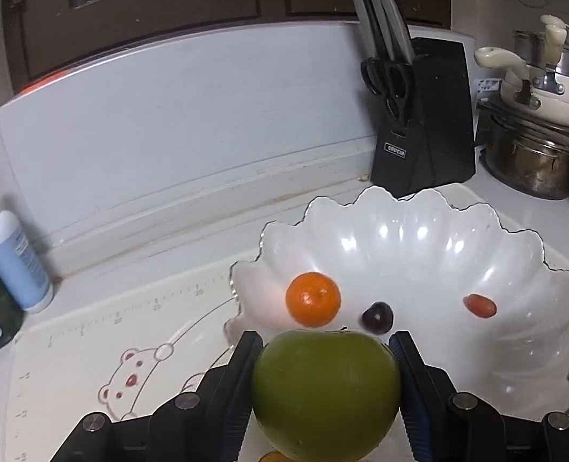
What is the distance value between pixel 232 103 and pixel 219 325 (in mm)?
276

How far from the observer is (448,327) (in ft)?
0.852

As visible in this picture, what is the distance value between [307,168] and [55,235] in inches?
14.97

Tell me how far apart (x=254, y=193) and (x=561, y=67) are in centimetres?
53.4

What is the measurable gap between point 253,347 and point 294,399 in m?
0.028

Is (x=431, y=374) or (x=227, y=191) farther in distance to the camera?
(x=227, y=191)

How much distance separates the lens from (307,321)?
0.879 ft

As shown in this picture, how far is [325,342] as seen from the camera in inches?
3.50

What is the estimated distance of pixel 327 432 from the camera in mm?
76

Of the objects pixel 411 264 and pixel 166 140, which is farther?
pixel 166 140

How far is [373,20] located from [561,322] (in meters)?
0.393

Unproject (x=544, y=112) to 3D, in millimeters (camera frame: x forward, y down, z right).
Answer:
(381, -202, 403)

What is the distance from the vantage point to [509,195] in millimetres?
460

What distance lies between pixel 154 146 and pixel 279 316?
27.1 cm

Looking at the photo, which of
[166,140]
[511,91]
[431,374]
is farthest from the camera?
[511,91]

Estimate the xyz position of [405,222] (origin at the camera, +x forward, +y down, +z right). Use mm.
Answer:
(335, -10, 127)

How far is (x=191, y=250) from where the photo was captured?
41.1 centimetres

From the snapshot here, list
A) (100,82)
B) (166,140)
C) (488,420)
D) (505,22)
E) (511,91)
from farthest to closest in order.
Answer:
(505,22), (511,91), (166,140), (100,82), (488,420)

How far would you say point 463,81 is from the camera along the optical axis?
37.9cm

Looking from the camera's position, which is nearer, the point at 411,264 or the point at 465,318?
the point at 465,318

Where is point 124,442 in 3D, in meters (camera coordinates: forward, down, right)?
(0.064, 0.052, -0.043)

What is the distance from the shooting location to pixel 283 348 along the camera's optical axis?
0.297 ft

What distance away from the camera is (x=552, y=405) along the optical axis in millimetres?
131
